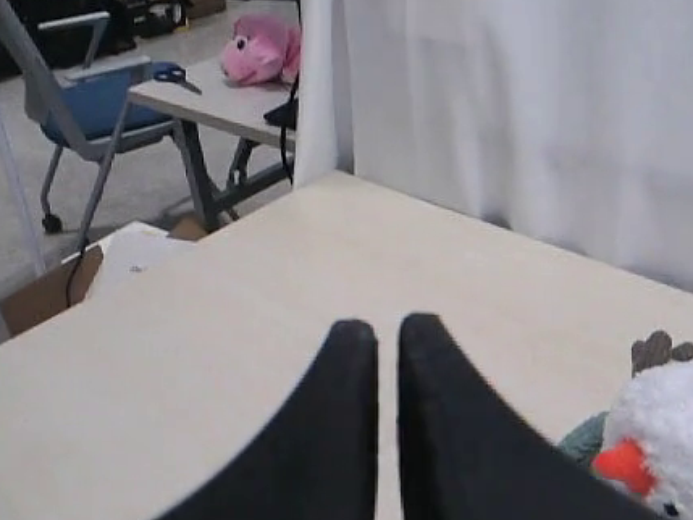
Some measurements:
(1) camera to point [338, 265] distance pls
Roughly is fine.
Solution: I'd say 881 millimetres.
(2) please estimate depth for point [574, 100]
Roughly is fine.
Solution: Roughly 780 millimetres from the viewpoint.
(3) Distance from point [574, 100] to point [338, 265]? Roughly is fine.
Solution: I get 304 millimetres.
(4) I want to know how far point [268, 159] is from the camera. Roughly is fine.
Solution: The camera is 1766 millimetres from point [268, 159].
